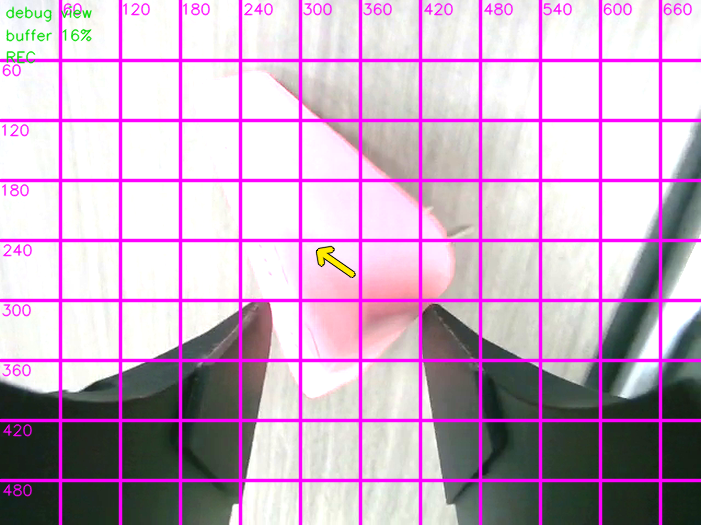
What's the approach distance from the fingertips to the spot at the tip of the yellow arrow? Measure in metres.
0.007 m
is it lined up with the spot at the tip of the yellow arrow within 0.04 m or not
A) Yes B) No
A)
